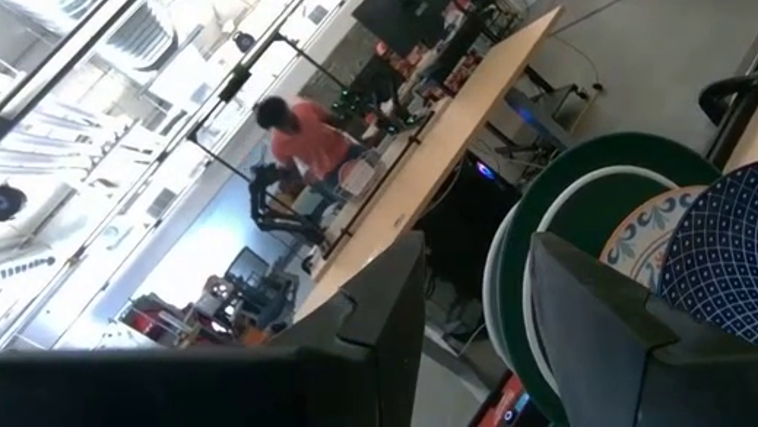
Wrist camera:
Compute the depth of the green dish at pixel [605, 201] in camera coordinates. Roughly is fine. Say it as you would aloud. thirty-five centimetres
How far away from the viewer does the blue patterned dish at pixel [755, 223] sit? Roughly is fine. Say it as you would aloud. twenty-eight centimetres
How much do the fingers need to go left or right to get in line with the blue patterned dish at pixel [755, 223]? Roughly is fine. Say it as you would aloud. right by eighteen centimetres
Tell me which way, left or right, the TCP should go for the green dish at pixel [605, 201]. right
